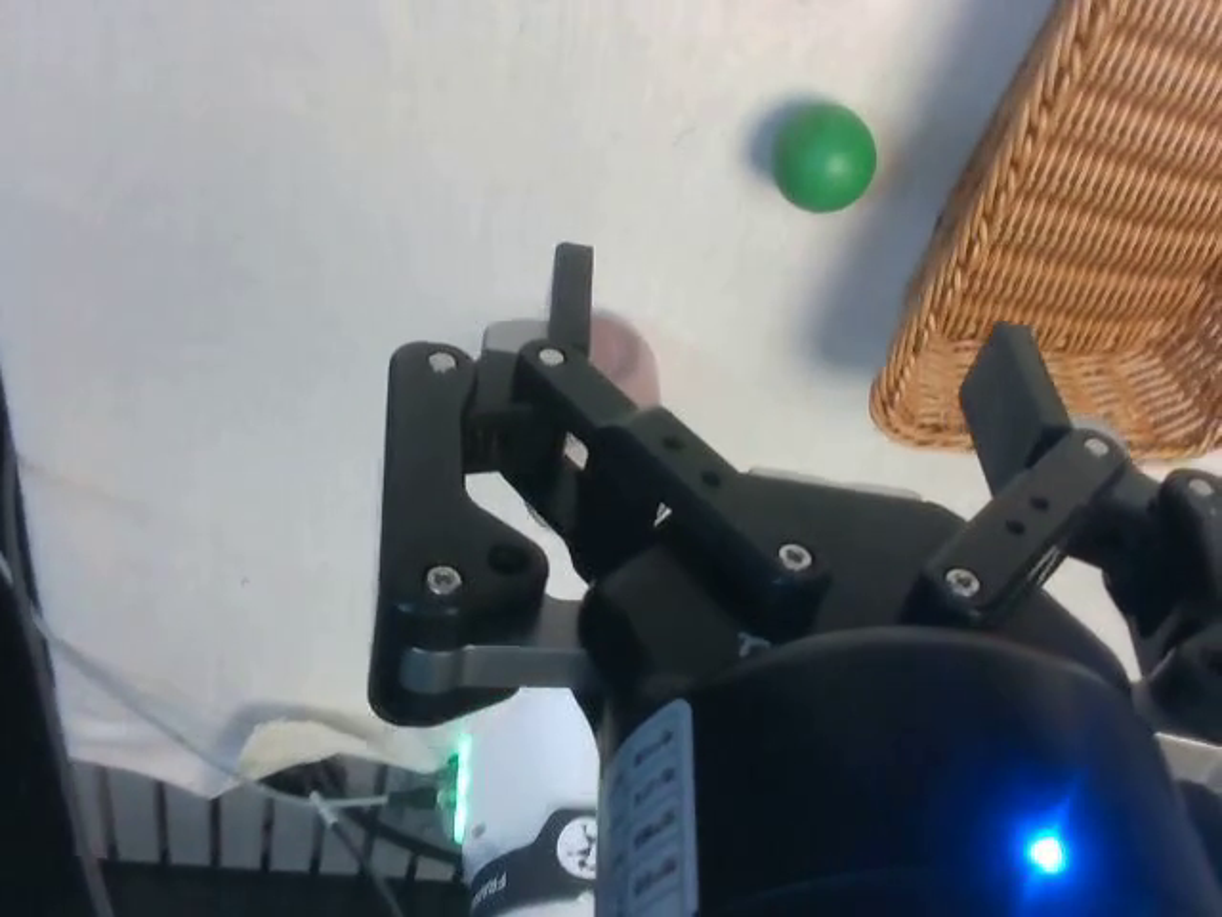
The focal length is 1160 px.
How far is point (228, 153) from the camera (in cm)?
50.7
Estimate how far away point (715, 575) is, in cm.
14.6
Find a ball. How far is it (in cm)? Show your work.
Pixel: (823, 157)
Opposite edges: (824, 104), (824, 211)
Size in the image = 211 - 104 = 107 px
Real size ~ 4.3 cm
Distance from the camera = focal length * real size / size in the image = 1160 * 4.3 / 107 = 46.6 cm
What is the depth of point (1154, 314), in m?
0.573
